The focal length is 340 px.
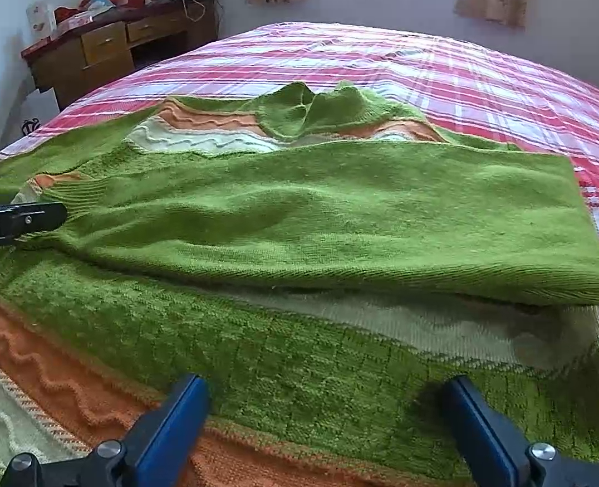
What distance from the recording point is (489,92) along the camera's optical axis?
404 millimetres

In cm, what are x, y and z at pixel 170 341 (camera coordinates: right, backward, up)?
(-4.8, -11.5, -3.4)

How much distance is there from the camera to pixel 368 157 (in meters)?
0.184

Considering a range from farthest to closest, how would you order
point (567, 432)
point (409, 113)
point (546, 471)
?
point (409, 113) > point (567, 432) > point (546, 471)

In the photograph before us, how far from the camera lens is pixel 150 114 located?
32.8 centimetres

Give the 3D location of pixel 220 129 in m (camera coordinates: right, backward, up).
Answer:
(-0.069, -0.285, 0.101)

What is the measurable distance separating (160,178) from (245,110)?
0.471 ft

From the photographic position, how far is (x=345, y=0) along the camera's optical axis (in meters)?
1.635

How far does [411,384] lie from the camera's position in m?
0.102

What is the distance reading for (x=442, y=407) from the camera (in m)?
0.095

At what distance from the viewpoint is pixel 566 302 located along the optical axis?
0.096 metres

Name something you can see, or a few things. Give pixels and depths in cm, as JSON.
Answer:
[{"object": "striped sweater", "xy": [264, 364], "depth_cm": 10.7}]

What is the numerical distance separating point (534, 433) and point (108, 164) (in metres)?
0.332

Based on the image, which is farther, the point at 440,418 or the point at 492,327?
the point at 492,327

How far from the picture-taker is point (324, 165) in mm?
189

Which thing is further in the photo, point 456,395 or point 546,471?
point 456,395

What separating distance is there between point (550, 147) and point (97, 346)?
15.46 inches

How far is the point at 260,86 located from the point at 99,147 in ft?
0.671
